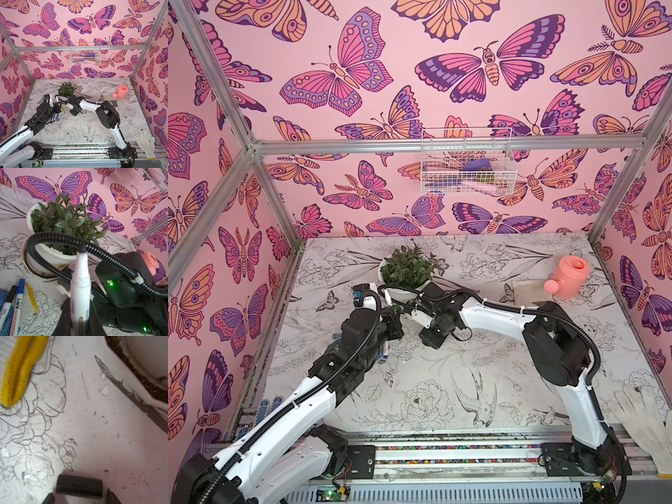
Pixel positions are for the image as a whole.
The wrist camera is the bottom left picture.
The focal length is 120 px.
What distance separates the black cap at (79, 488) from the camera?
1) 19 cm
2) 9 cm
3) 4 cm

2

